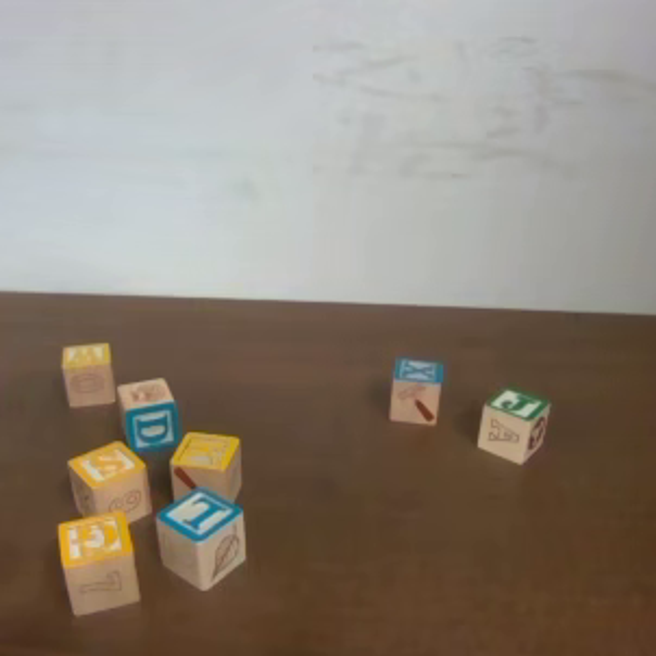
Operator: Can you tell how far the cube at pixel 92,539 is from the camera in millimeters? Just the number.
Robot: 313
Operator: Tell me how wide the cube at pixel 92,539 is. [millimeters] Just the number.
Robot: 29
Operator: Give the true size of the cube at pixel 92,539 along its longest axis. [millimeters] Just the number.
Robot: 41
